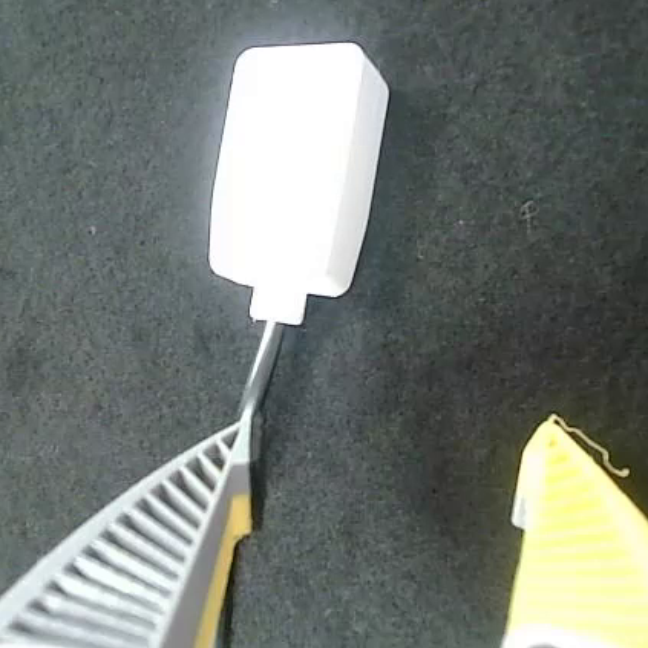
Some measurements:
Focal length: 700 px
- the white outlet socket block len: 58 mm
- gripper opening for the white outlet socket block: 34 mm
